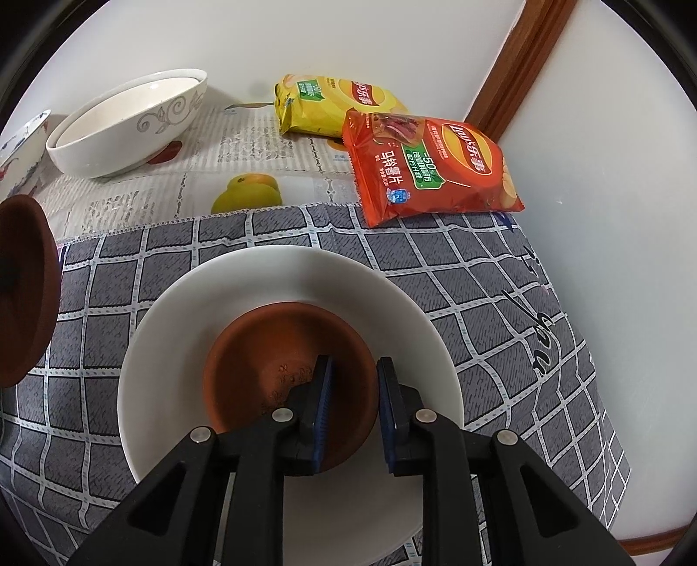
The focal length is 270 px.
(1) What's the distance from my viewpoint to pixel (489, 491)? (Unit: inches)
Solution: 2.0
(2) What's the distance from my viewpoint to pixel (253, 143)? (Unit: inches)
Solution: 9.0
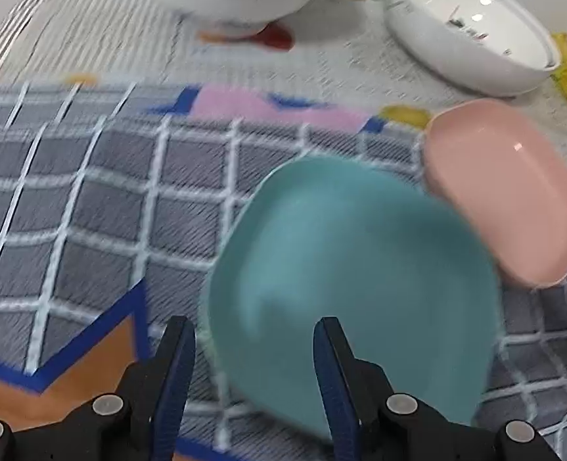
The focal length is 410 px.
(3) What's the distance from my viewpoint to pixel (27, 43)? (Unit: inches)
Solution: 10.8
(4) What's the distance from my viewpoint to pixel (183, 232)? (Unit: inches)
Solution: 8.3
